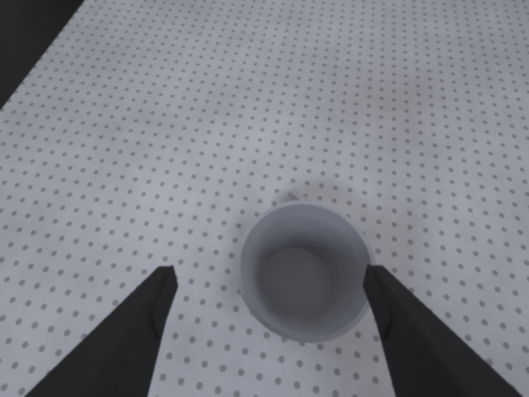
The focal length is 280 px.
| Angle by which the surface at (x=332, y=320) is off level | 78 degrees |
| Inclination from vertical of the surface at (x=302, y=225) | 12 degrees |
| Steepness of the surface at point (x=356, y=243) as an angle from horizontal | 80 degrees |
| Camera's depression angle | 65 degrees |
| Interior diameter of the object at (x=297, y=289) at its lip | 0.056 meters |
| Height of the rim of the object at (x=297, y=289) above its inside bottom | 0.043 meters |
